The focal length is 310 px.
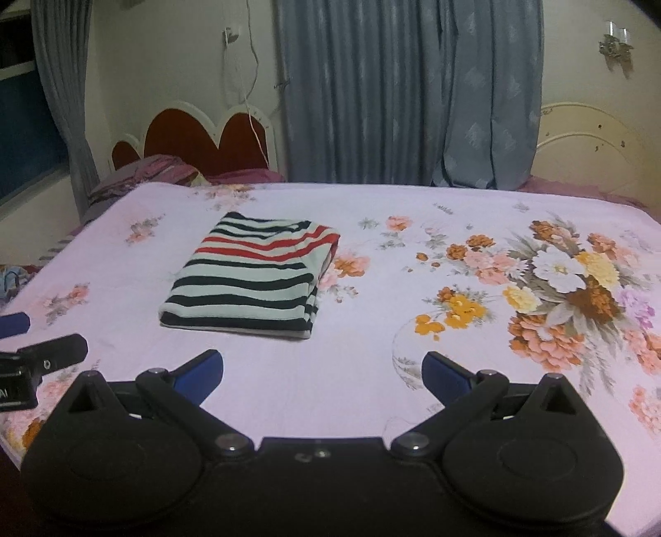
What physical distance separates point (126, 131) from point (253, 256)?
215.8cm

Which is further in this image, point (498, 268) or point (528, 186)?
point (528, 186)

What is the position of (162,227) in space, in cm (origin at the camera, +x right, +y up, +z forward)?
(-39.2, 13.5, 65.1)

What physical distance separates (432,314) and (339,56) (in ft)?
5.20

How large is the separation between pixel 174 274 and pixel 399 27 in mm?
1666

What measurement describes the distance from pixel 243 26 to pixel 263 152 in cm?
86.1

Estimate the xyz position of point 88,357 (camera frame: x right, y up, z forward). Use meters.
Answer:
(-0.355, -0.110, 0.346)

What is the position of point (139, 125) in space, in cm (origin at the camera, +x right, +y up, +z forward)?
(-135.2, 114.3, 169.3)

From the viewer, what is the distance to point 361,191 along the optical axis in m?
0.72

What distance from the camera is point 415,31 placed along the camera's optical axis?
3.903 ft

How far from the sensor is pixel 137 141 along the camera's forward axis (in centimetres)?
175.1

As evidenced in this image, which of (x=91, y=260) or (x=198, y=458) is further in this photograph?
(x=91, y=260)

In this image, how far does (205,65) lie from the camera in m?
1.47

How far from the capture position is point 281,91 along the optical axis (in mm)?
1516

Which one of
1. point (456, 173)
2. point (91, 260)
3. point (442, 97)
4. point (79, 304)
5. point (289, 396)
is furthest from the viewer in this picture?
point (456, 173)

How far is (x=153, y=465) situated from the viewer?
0.04 m

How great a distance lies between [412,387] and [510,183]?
5.628 ft

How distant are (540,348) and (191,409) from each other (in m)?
0.39

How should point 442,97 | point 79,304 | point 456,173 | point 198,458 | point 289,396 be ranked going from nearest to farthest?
point 198,458 → point 289,396 → point 79,304 → point 442,97 → point 456,173

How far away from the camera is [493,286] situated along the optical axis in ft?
1.35

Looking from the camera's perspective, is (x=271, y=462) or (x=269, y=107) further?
(x=269, y=107)

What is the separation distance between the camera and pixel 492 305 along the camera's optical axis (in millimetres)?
381

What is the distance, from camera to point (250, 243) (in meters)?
0.50
